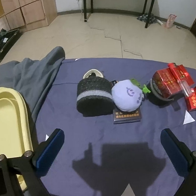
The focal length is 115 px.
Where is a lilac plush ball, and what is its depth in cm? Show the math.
Location: (128, 95)
Edge pixels: (113, 85), (139, 106)
Size in the image = √((139 − 113)² + (106 − 85)²) = 33 px
True size ≈ 6.2 cm
Depth = focal length × true size / size in the image = 115 × 6.2 / 33 = 21.6 cm
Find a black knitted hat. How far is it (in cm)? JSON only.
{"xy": [94, 97], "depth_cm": 18.4}
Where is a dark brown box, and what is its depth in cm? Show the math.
Location: (127, 116)
Edge pixels: (113, 116), (141, 114)
Size in the image = √((141 − 113)² + (116 − 114)²) = 28 px
True size ≈ 5.5 cm
Depth = focal length × true size / size in the image = 115 × 5.5 / 28 = 22.6 cm
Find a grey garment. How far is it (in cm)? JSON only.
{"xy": [39, 71], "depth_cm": 25.6}
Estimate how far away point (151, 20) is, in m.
1.364
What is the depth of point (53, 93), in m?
0.255
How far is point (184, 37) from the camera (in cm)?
134.5
